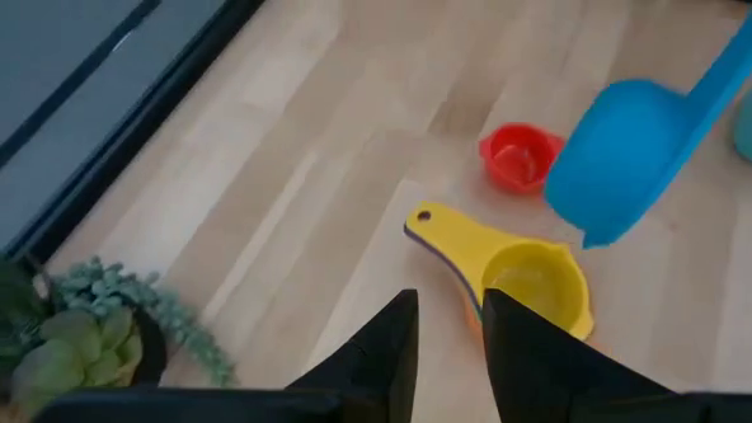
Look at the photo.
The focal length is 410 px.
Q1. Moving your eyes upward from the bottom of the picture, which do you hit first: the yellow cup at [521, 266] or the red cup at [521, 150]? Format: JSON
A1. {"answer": "the yellow cup"}

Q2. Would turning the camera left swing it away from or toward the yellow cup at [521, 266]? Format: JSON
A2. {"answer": "away from"}

